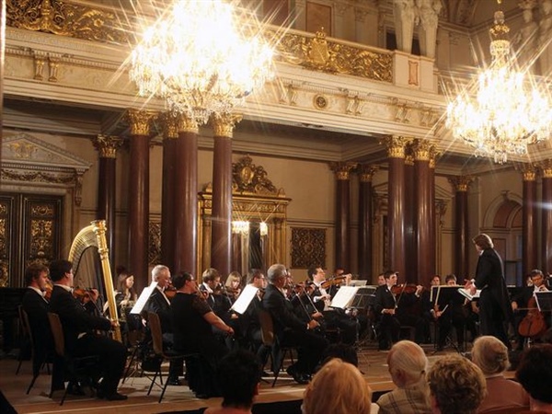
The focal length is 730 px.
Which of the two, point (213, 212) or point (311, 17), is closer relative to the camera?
point (213, 212)

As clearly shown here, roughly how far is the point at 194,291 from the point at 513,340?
29.0ft

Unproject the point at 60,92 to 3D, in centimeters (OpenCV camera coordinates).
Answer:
(-361, -192, 1213)

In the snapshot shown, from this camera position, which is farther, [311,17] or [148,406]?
[311,17]

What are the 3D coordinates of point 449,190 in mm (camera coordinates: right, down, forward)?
(5147, -478, 21531)

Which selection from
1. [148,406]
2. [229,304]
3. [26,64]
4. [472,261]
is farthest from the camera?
[472,261]

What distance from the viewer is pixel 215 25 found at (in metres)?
9.35

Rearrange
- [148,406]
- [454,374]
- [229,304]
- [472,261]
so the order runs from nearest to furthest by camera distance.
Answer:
[454,374], [148,406], [229,304], [472,261]

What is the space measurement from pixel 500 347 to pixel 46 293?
6573 millimetres

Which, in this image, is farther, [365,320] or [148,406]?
[365,320]

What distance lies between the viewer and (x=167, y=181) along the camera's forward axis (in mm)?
13883

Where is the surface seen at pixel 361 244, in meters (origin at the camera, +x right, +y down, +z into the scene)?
(2.27, 0.99, 19.34)

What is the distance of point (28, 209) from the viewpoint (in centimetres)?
1546

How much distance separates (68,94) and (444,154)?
9.96m

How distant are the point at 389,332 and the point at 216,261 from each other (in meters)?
3.41

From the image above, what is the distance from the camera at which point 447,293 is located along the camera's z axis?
39.2ft

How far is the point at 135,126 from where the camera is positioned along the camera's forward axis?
1315cm

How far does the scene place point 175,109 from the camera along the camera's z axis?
39.1 ft

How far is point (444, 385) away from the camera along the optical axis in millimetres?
3160

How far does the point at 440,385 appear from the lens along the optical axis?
10.4ft

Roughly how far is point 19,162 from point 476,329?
386 inches

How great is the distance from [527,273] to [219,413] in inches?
660

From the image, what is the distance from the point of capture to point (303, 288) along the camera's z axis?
1043cm
